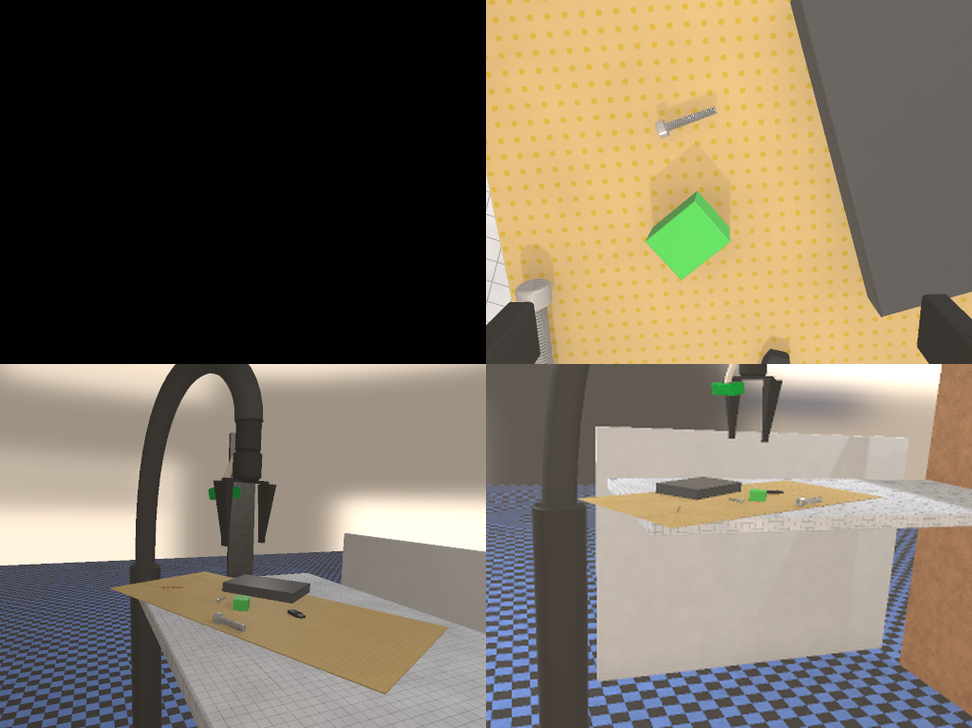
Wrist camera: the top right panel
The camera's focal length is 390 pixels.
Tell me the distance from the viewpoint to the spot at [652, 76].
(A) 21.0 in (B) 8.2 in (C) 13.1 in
(B)
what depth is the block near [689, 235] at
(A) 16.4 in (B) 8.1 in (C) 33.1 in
(B)
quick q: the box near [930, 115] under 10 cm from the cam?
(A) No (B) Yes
(A)
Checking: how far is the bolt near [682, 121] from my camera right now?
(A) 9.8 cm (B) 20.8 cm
(B)
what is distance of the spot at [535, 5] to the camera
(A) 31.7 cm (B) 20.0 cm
(B)
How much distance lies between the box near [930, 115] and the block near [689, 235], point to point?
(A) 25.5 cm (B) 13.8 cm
(B)
